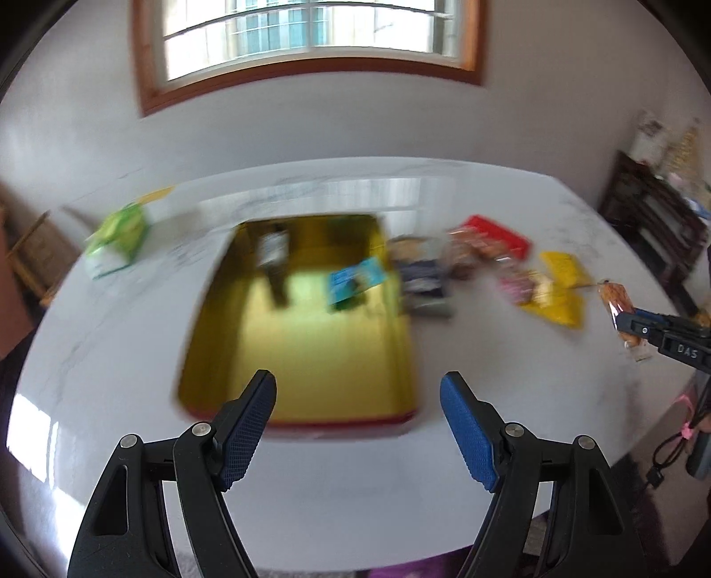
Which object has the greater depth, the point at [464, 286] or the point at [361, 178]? The point at [361, 178] is more distant.
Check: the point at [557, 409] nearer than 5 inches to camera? No.
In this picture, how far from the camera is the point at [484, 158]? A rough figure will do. Close to 46 inches.
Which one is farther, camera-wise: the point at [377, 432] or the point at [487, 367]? The point at [487, 367], by depth.
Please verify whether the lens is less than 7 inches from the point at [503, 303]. No.
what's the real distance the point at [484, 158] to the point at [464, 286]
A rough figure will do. About 49 inches, straight-line.
